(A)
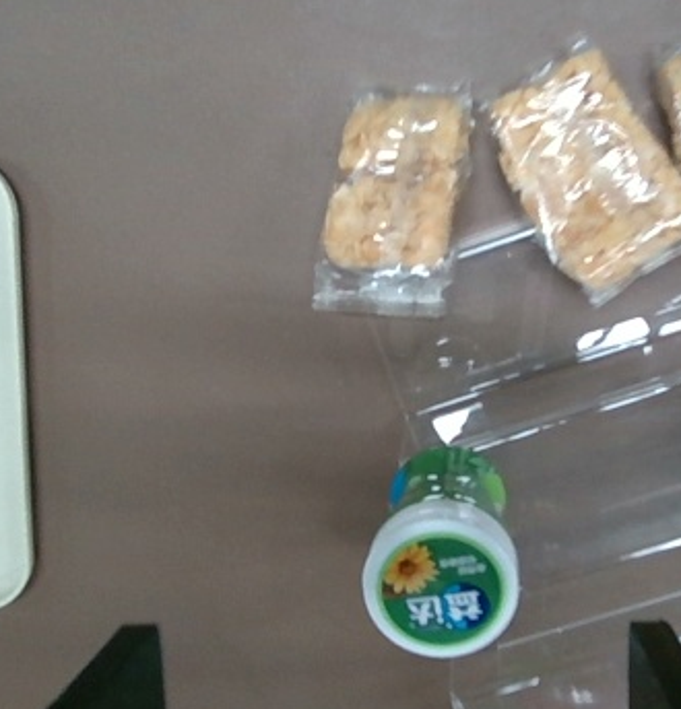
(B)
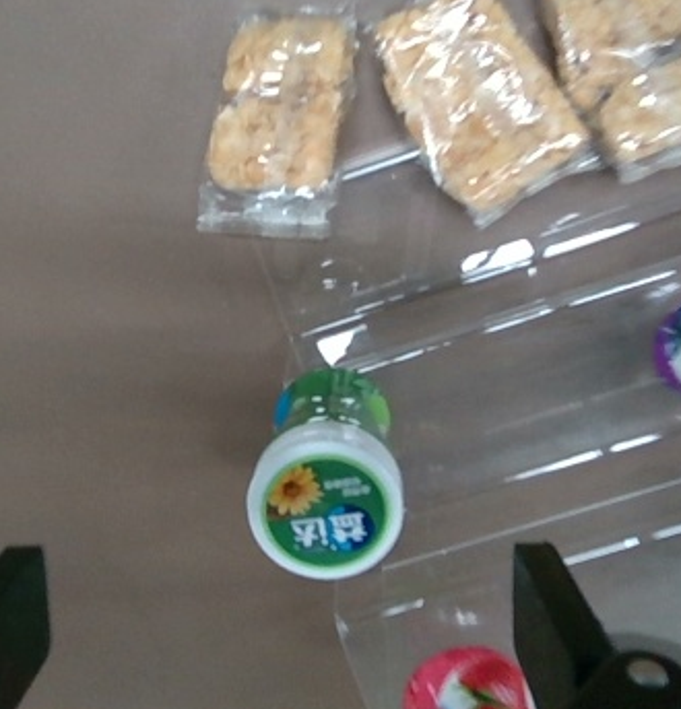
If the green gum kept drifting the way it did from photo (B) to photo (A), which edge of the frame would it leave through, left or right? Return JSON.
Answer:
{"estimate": "right"}
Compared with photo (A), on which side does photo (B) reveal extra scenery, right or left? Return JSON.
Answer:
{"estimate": "right"}
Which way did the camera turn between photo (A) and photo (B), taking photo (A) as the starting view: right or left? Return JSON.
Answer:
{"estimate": "right"}
